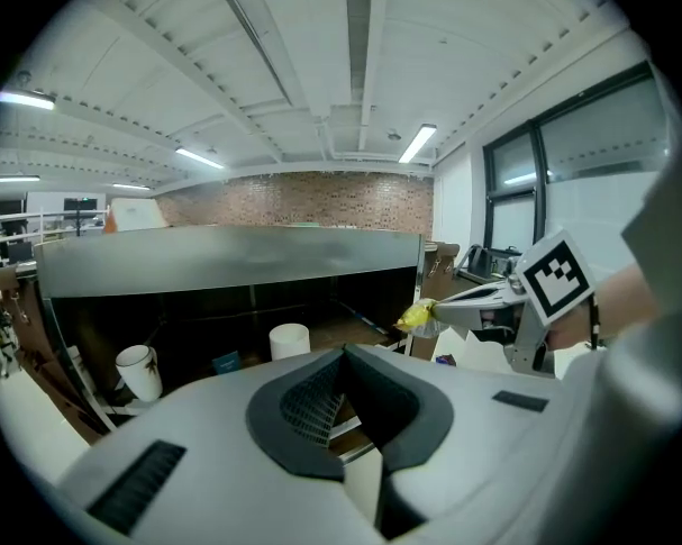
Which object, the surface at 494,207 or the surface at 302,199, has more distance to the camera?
the surface at 302,199
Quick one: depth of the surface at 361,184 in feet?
11.5 feet
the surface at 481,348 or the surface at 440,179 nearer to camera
the surface at 481,348
